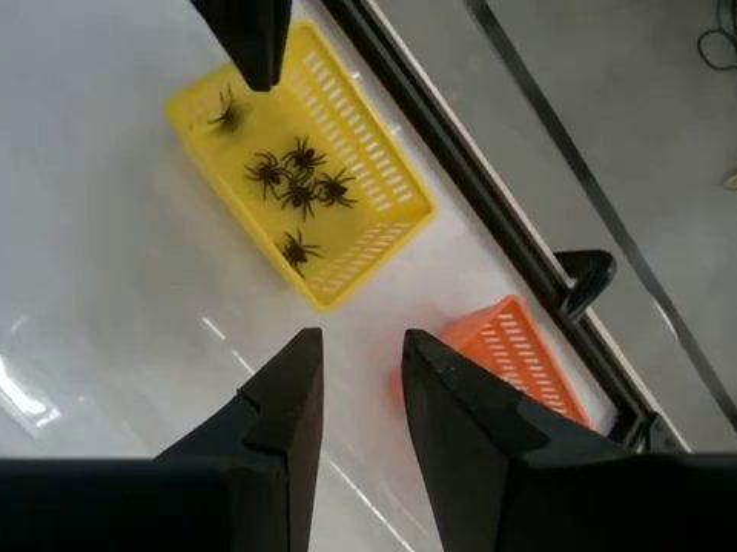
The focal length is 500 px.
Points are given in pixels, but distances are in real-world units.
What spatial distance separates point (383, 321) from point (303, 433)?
0.313 m

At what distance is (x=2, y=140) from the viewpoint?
271 millimetres

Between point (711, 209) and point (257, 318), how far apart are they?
221.6 cm

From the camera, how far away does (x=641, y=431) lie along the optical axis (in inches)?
18.82

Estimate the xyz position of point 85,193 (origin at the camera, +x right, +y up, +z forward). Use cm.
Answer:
(-17.2, 5.0, 29.0)

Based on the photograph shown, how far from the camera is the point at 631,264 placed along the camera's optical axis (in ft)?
5.863

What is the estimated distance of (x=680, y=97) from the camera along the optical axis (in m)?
2.009

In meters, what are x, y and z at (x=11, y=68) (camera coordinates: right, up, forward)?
(-0.210, 0.123, 0.275)

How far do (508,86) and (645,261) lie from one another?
790 millimetres

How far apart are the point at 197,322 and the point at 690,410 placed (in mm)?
2044

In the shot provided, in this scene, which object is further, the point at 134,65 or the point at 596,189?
the point at 596,189

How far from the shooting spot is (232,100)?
1.036ft

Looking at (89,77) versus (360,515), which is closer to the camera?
(89,77)

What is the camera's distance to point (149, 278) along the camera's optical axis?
0.304 m

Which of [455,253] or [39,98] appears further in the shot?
[455,253]

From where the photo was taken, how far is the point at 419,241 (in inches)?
15.80

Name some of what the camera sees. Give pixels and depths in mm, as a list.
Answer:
- orange basket [515, 353]: 397 mm

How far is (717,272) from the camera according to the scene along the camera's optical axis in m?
2.010
